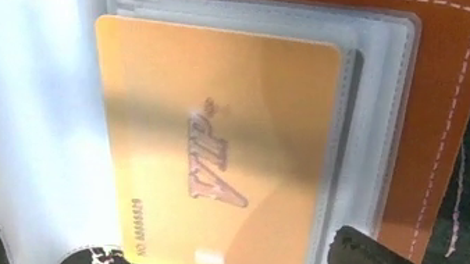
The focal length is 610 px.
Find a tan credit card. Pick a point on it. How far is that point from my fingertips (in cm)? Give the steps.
Where the fingertips would meet: at (164, 238), depth ≈ 14.9 cm
Tan credit card: at (221, 97), depth ≈ 13.5 cm
Forward = object depth − fingertip depth = 13.5 − 14.9 = -1.4 cm
Right of the fingertips ≈ 1.3 cm
Down from the fingertips ≈ -3.3 cm
Total distance = √(forward² + right² + down²) = √((-1.4)² + 1.3² + (-3.3)²) = 3.8 cm
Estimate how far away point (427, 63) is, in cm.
12.2
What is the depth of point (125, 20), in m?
0.13
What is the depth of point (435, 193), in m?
0.14
